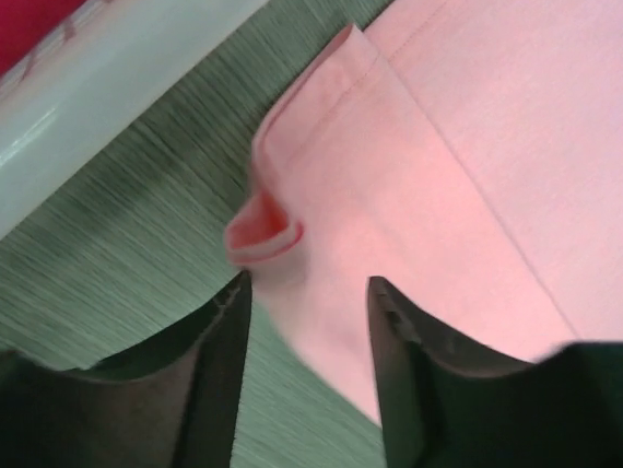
[request] Distance to the spot at pixel x=269, y=242 exceeds distance to the spot at pixel x=455, y=381 by how much?
A. 13 cm
B. 22 cm
C. 37 cm
D. 8 cm
[reply] A
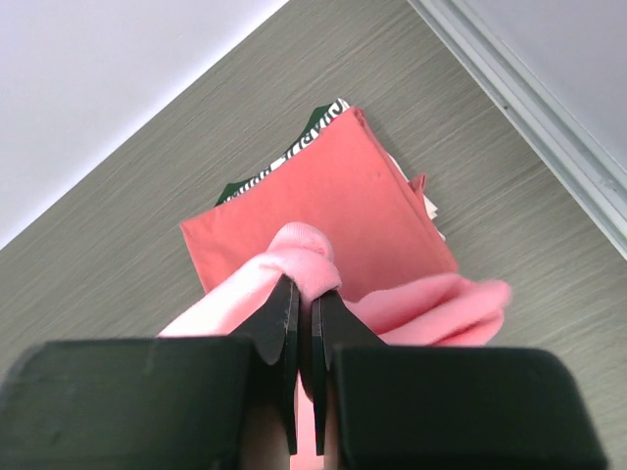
[request] Distance to the spot at pixel x=214, y=104 exceeds distance to the spot at pixel x=390, y=257 by how much?
A. 24 cm
B. 13 cm
[reply] A
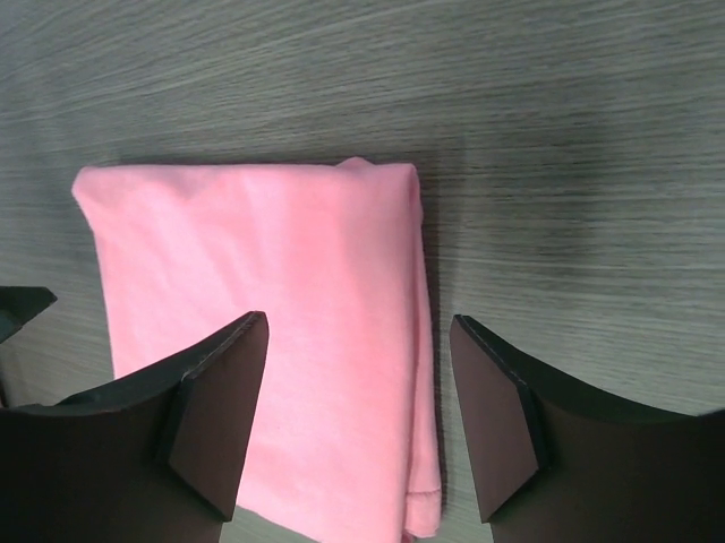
[request] Distance to the spot at pixel x=373, y=405 exceeds distance to the spot at pixel x=638, y=145 by how much?
A. 6 cm
B. 1 cm
C. 3 cm
[reply] A
